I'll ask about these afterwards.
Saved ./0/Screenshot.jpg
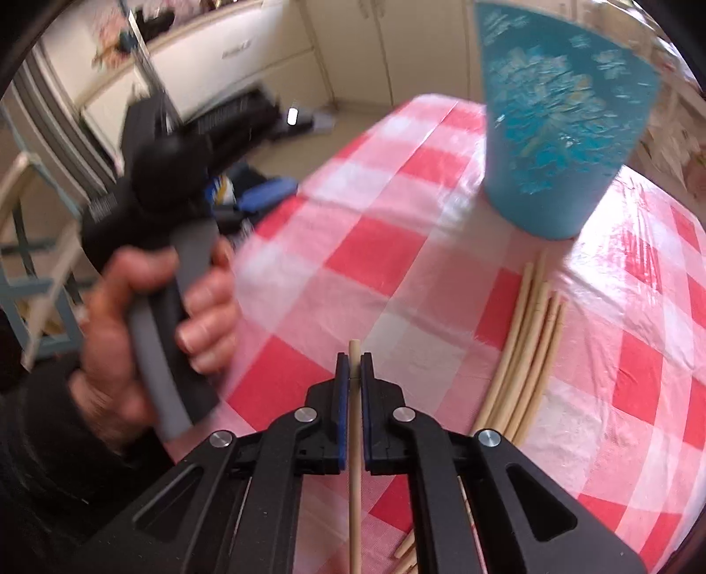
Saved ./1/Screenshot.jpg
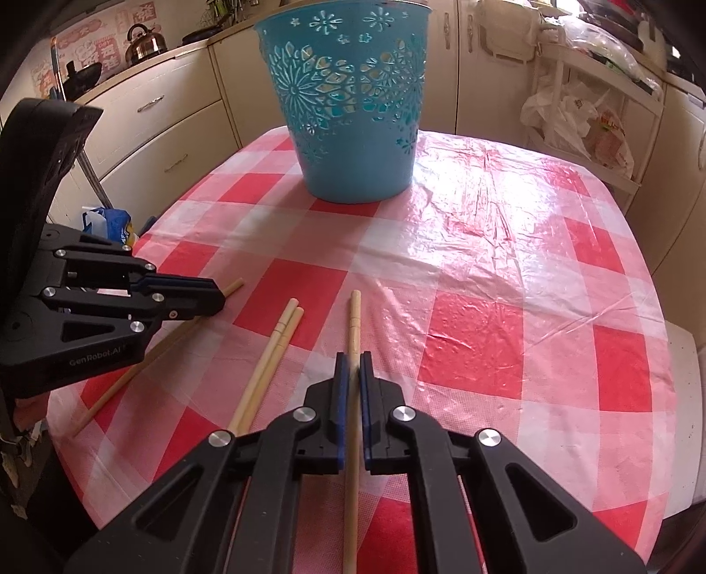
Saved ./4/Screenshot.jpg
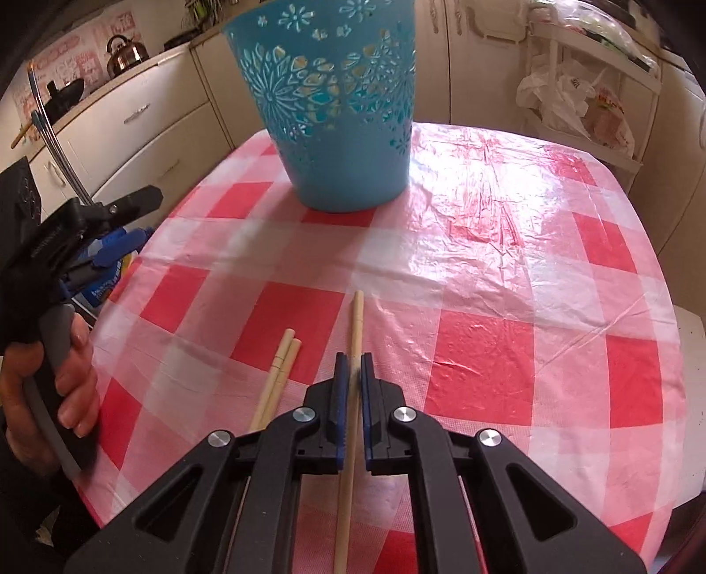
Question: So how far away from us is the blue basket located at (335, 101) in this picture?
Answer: 123 mm or so.

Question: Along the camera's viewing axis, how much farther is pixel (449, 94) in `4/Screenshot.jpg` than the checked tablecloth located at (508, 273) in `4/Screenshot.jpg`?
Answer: by 533 mm

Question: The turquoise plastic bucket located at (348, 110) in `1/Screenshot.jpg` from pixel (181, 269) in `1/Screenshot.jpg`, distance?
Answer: Roughly 175 mm.

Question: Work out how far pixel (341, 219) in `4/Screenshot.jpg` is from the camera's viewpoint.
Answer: Pixel (341, 219) in `4/Screenshot.jpg` sits about 199 mm away.

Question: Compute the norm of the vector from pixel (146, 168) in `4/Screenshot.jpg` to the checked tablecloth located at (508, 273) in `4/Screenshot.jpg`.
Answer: Roughly 1311 mm.

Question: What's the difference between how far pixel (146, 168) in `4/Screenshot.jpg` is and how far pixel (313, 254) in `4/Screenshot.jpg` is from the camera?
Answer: It's 633 mm farther away.

